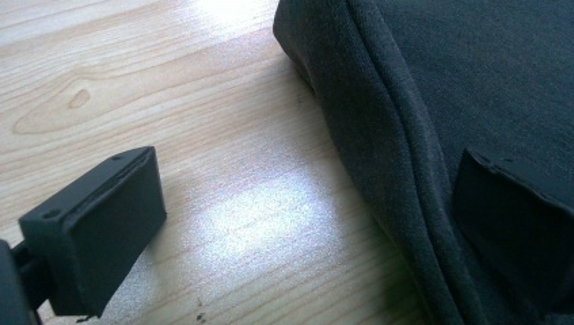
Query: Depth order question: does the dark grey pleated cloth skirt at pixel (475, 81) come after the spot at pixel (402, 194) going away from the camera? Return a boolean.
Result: True
